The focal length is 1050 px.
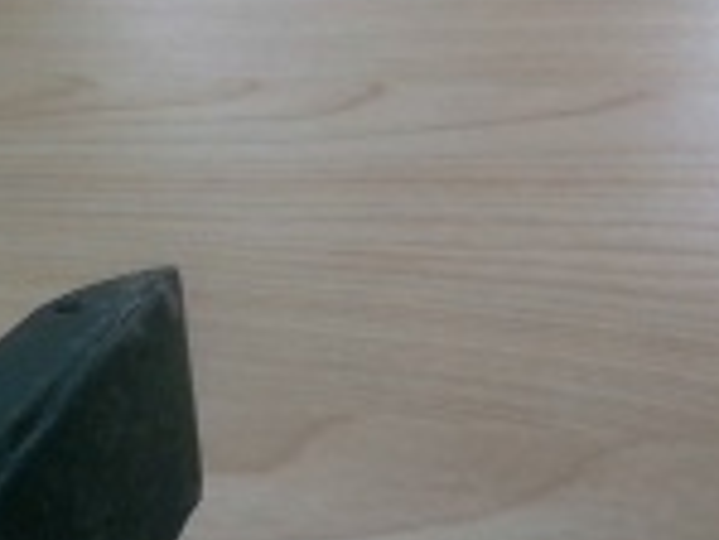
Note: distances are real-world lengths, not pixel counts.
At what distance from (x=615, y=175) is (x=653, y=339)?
46 mm

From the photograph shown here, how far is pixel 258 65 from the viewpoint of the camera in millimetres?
280

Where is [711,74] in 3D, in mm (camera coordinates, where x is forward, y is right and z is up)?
(240, 84, 47)

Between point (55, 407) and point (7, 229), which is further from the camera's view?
point (7, 229)

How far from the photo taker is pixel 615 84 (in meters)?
0.245

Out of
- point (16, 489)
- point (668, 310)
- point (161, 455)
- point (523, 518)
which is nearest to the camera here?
point (16, 489)

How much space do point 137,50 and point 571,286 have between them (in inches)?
5.83

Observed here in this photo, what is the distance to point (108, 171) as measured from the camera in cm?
26.5

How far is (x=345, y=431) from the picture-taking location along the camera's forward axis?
198 millimetres

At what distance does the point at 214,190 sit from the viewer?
25.2 cm

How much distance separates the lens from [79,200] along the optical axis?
10.22 inches

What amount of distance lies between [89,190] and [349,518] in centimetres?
11.5

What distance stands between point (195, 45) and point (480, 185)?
0.100 m

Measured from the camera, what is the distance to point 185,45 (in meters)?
0.293

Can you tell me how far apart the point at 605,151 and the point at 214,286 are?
0.297 feet

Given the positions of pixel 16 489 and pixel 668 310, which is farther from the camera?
pixel 668 310

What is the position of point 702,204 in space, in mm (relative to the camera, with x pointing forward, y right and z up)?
(214, 73, 14)

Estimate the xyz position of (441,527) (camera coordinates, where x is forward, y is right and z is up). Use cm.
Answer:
(18.0, 1.5, -4.4)

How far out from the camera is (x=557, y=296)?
0.207m

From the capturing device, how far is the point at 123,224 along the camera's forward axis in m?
0.251

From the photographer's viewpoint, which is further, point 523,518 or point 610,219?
point 610,219

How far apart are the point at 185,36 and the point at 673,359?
169 mm

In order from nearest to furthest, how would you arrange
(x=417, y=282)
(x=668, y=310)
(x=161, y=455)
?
(x=161, y=455) < (x=668, y=310) < (x=417, y=282)
